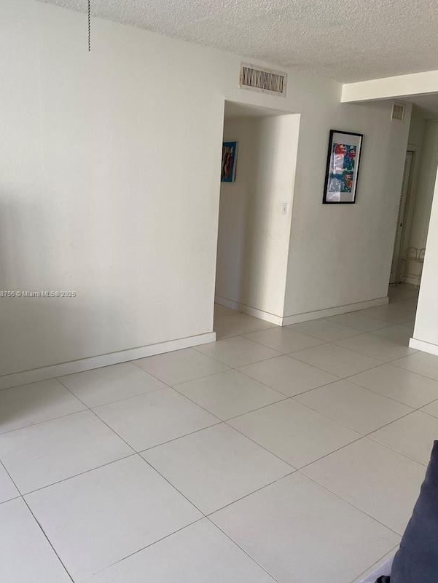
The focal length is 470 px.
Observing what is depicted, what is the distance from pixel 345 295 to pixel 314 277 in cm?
66

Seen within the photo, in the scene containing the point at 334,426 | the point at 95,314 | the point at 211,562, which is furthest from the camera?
the point at 95,314

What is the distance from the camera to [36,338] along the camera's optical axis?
10.8ft

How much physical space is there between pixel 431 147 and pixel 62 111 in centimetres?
569

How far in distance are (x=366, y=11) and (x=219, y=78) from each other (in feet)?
4.41

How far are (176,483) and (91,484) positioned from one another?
41cm

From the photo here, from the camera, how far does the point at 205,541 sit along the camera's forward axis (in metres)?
1.93

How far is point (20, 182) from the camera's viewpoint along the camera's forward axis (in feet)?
9.87

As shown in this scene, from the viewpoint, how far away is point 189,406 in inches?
121

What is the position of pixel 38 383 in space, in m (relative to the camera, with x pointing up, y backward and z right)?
(-0.66, -3.30, -1.29)

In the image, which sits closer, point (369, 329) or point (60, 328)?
point (60, 328)

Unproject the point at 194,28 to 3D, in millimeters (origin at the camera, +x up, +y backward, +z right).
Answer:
(1833, -3244, -173)

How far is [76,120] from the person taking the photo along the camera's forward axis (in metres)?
3.17

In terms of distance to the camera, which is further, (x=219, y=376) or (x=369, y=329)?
(x=369, y=329)

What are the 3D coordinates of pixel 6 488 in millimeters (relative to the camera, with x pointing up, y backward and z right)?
(-934, -2184, -1003)

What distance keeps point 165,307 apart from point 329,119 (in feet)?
8.56

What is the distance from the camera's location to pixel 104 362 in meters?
3.67

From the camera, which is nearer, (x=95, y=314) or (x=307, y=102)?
(x=95, y=314)

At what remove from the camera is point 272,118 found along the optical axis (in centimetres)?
474

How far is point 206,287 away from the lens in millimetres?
4206

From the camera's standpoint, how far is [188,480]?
233 cm

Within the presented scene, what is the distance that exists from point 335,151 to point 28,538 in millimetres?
4402

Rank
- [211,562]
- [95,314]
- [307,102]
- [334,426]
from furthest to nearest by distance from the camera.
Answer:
[307,102]
[95,314]
[334,426]
[211,562]
